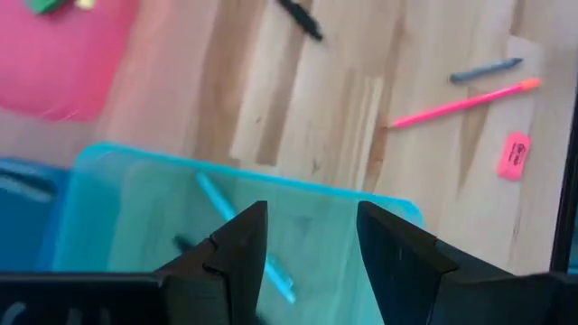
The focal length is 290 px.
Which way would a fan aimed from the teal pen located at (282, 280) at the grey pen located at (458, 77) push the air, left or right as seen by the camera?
right

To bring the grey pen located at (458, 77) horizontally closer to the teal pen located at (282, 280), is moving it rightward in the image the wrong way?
yes

